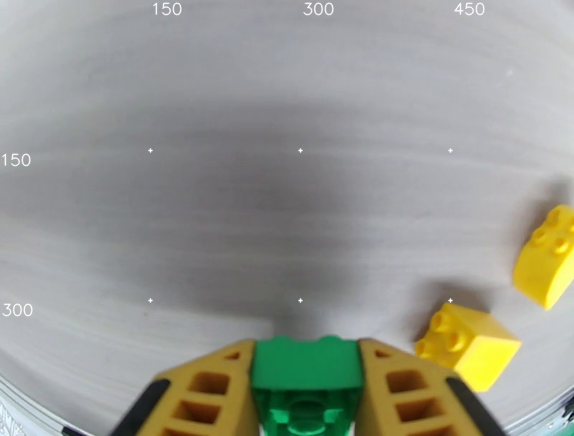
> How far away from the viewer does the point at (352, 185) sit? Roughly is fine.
11 cm.
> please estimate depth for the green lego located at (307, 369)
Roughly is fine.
7 cm.
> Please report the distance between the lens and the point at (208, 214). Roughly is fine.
11 cm.
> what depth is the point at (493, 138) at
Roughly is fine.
11 cm.
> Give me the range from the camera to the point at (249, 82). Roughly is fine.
10 cm.
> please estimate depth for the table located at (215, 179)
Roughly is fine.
11 cm.
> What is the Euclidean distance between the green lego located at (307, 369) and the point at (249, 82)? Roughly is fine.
10 cm.
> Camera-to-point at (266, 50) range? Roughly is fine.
10 cm.
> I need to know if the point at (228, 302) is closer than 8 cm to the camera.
No.
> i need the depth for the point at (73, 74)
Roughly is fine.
9 cm.
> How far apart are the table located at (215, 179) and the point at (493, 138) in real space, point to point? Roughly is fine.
12 cm.
